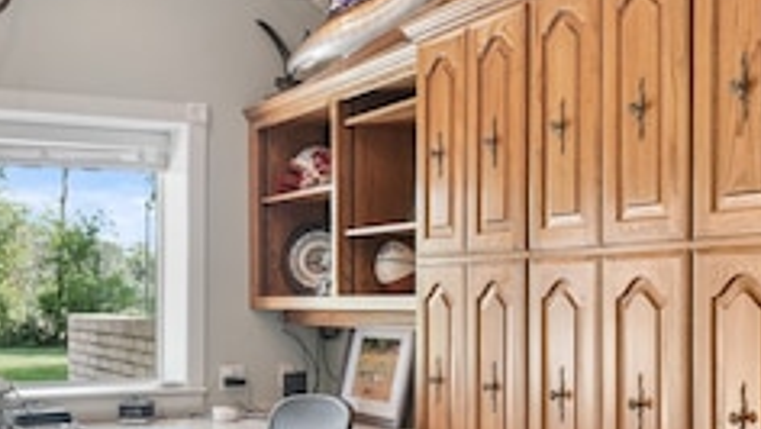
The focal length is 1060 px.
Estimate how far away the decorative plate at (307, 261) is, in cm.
493.4
